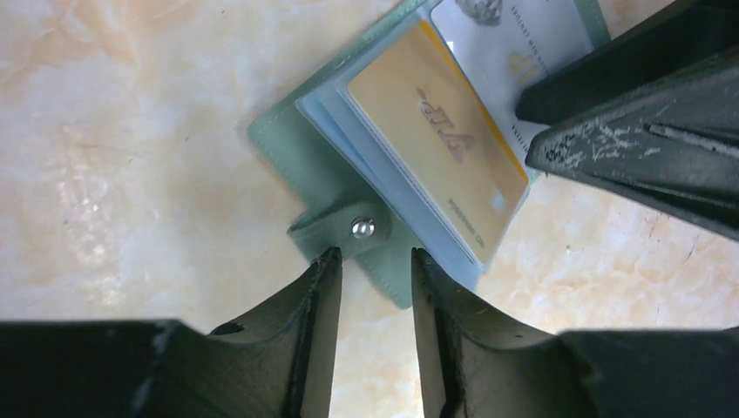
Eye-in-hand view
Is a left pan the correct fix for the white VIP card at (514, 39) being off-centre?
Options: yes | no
no
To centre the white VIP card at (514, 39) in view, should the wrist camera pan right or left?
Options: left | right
right
